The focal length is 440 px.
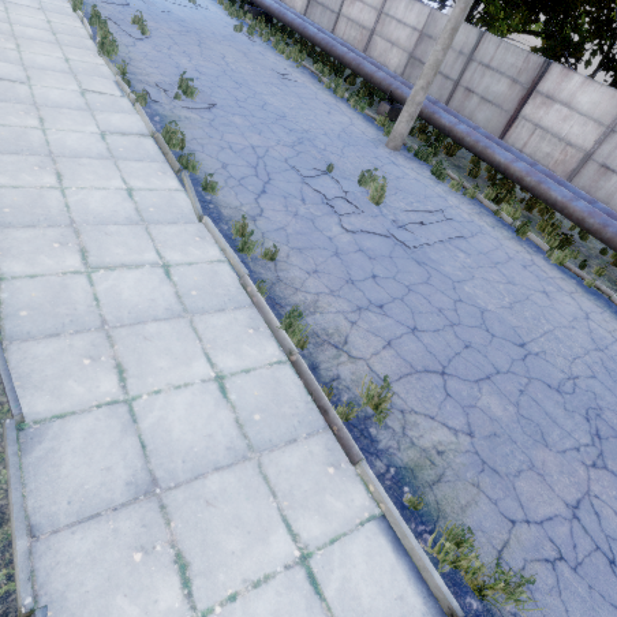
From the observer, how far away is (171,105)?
1026 cm

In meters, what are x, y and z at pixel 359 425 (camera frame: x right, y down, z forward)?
(0.59, 1.35, 5.34)

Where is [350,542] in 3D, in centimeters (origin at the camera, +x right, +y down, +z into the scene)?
(37, 215, 427)

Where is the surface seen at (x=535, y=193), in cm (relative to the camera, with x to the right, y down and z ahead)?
(636, -329, 1234)

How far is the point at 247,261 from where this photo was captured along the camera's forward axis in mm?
6844

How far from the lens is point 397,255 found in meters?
8.70

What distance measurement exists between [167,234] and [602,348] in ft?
27.7

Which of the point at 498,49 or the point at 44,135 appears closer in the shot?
the point at 44,135

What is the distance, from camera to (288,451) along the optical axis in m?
4.75

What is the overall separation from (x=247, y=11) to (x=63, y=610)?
1000 inches

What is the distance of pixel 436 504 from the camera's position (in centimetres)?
496

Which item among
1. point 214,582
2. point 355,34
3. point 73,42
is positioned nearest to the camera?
point 214,582

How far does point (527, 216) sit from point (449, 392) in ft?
30.6

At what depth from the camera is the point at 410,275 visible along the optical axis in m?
8.32

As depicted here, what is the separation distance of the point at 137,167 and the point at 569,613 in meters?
8.51

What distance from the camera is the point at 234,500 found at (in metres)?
4.18

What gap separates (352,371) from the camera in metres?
5.93

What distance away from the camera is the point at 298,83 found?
51.7 ft

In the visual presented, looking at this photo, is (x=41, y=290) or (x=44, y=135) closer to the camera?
(x=41, y=290)

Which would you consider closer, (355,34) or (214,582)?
(214,582)

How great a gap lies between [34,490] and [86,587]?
0.87 metres

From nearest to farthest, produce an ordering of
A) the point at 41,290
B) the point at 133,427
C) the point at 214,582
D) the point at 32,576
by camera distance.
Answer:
the point at 32,576 → the point at 214,582 → the point at 133,427 → the point at 41,290

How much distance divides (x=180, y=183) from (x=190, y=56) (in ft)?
28.3
